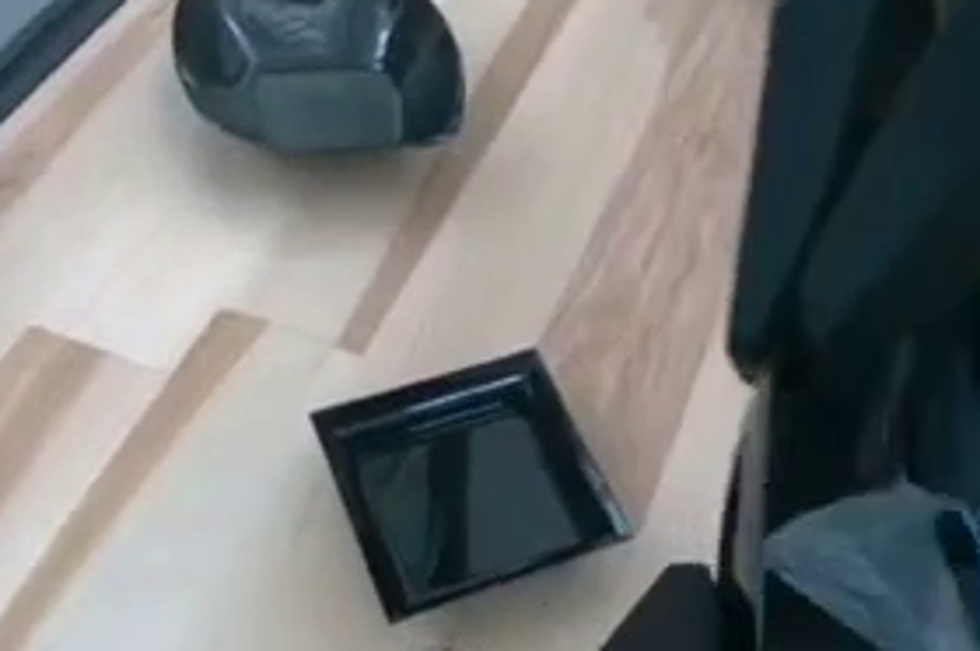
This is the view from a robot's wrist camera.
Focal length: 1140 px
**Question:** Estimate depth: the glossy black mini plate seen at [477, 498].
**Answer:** 28.7 cm

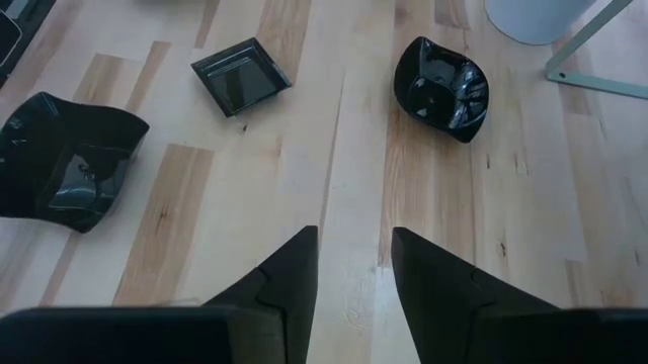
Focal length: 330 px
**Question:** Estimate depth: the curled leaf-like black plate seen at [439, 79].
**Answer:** 29.6 cm

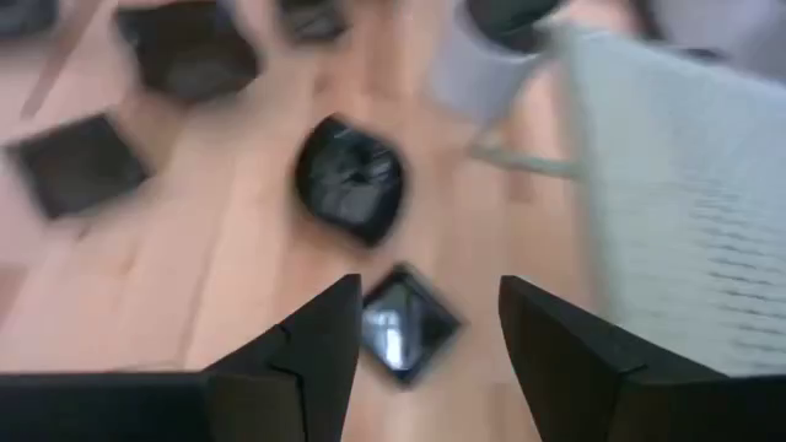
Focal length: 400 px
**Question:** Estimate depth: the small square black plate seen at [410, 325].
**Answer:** 27.2 cm

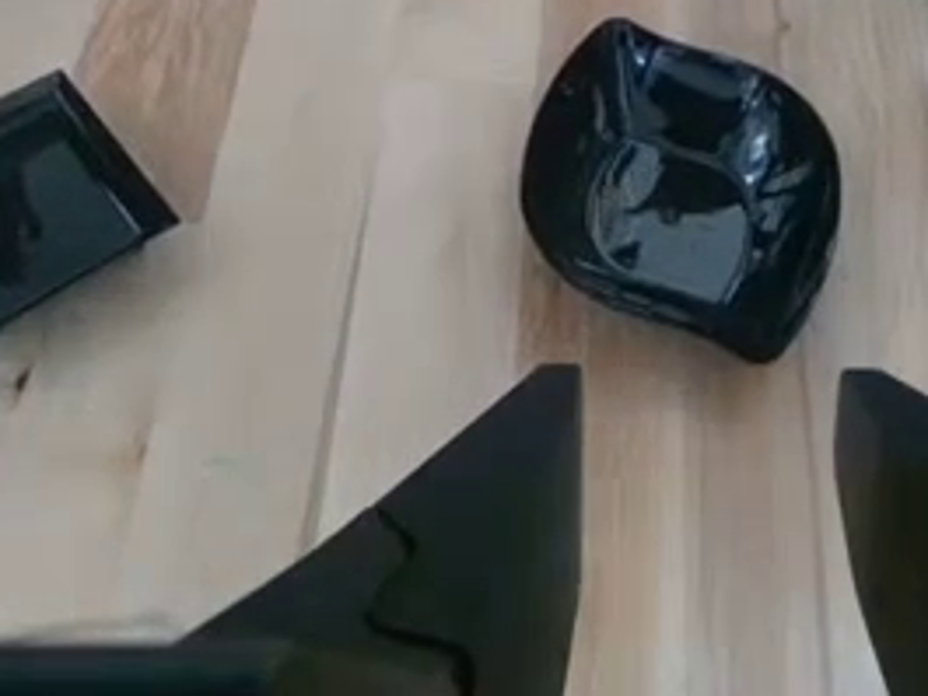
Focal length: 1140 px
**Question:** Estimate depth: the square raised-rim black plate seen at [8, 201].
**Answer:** 29.4 cm

